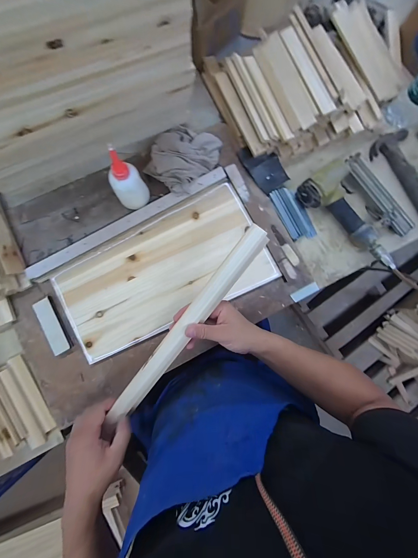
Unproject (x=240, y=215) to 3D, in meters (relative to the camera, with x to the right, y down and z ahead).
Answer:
(0.069, -0.138, 0.511)

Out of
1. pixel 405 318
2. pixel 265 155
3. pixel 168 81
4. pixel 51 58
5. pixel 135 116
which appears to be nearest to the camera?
pixel 51 58

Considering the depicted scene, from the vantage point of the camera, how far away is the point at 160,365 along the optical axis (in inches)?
15.35

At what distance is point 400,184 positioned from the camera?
1.827ft

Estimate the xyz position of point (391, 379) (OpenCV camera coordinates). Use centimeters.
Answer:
(85.7, 46.9, 110.6)

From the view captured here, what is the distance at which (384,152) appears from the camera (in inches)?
21.62

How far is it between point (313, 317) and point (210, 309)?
89.0 centimetres

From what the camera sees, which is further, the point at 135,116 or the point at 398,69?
the point at 398,69

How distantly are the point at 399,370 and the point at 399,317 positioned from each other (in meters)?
0.247

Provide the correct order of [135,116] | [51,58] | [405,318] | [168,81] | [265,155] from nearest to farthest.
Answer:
[51,58] < [168,81] < [135,116] < [265,155] < [405,318]

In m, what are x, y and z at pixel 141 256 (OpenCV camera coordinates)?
(-0.141, -0.047, 0.496)

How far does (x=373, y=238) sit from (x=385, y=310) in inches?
34.42

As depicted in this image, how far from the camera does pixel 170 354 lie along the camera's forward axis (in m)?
0.388

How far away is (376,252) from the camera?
0.511 m

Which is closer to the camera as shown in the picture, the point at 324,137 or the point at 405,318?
the point at 324,137

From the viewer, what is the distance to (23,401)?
447mm

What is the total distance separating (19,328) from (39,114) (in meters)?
0.386

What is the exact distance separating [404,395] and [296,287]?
3.467 feet

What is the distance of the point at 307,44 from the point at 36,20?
19.49 inches

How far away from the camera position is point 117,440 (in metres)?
0.370

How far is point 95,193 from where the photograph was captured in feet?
1.677

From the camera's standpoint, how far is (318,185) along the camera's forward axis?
1.601ft

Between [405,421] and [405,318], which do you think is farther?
[405,318]
